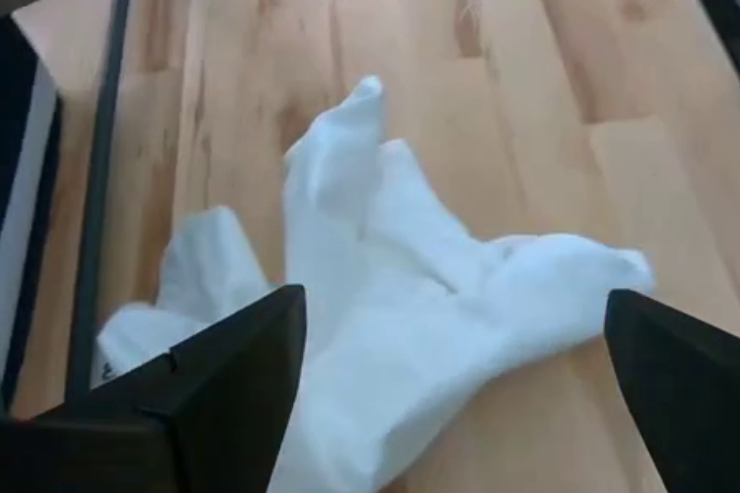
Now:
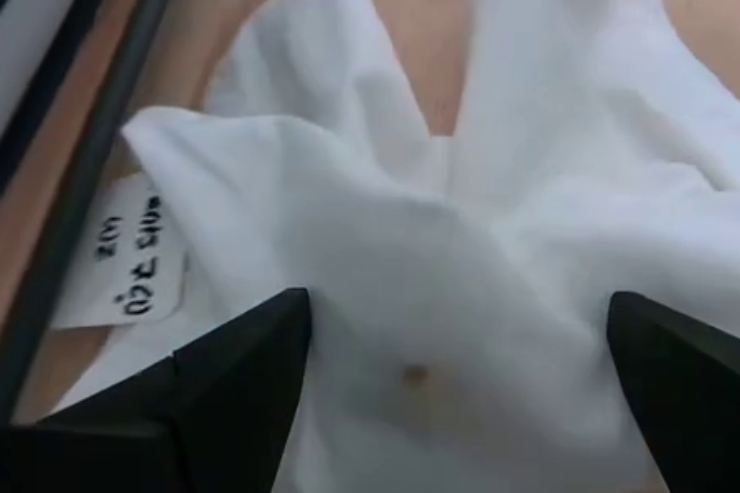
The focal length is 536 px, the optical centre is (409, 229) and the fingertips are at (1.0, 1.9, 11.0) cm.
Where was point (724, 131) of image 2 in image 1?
[448, 252]
